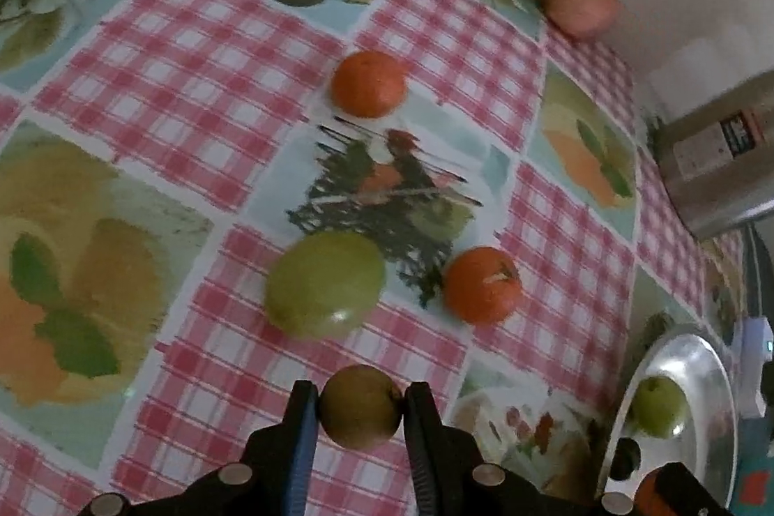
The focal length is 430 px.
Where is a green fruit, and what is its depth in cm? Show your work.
Pixel: (325, 285)
Endpoints: (265, 280), (382, 289)
Size in pixels = √((382 - 265)² + (289 - 280)²) = 117 px
Actual size ≈ 4.4 cm
Depth = focal length × actual size / size in pixels = 430 × 4.4 / 117 = 16.2 cm
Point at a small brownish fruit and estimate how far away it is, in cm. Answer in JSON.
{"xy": [360, 407], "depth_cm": 10.5}
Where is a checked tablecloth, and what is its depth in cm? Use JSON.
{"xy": [182, 69], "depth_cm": 17.9}
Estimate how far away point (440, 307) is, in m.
0.20
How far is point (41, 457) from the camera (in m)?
0.12
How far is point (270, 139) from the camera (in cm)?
18.8
